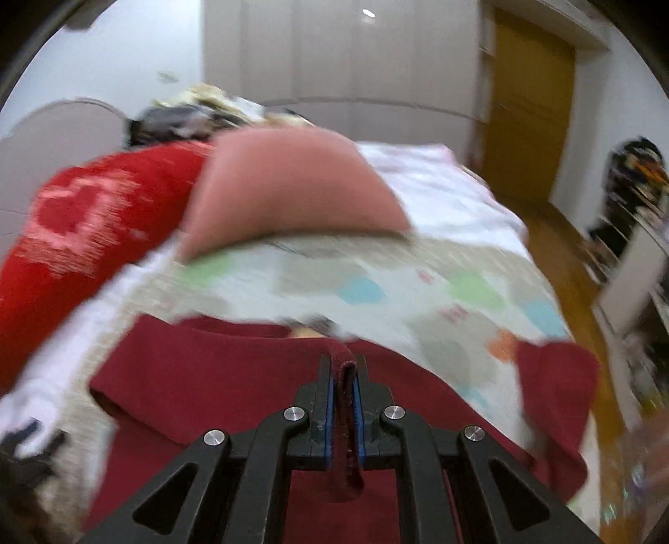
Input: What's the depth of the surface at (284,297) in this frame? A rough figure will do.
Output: ~35cm
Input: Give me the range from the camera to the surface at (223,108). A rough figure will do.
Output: ~70cm
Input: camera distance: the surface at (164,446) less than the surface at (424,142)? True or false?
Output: true
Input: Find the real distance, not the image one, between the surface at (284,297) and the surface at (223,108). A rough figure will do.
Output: ~85cm
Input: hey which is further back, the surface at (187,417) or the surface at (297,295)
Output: the surface at (297,295)
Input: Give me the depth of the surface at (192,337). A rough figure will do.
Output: ~25cm
